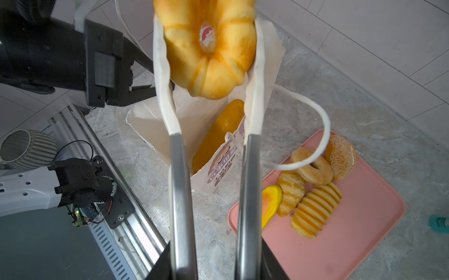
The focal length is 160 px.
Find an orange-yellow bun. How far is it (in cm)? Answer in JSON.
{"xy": [206, 71], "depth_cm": 9.9}
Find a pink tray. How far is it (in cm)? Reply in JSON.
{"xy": [328, 257], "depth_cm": 37.5}
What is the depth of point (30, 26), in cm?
12.4
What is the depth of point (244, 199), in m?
0.067
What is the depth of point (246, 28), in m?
0.093
